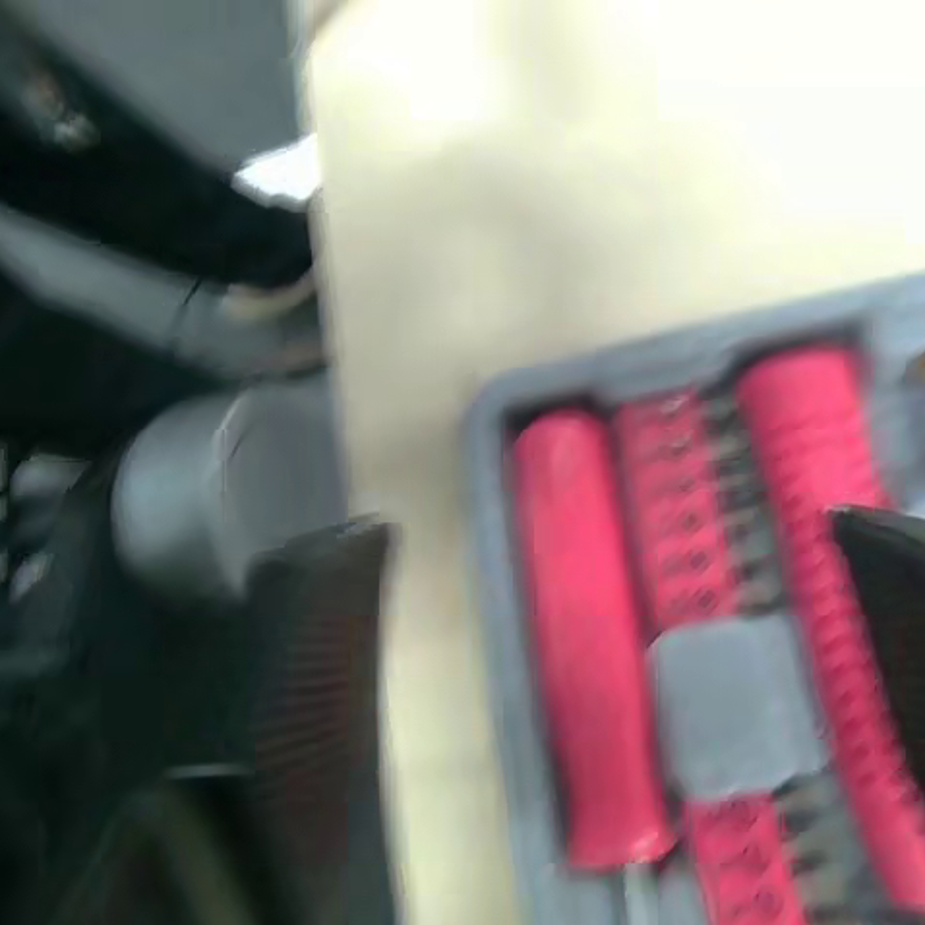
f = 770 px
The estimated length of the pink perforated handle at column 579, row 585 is 0.09 m.
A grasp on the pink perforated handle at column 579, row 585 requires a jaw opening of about 0.02 m.
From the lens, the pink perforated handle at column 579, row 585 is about 0.16 m away.
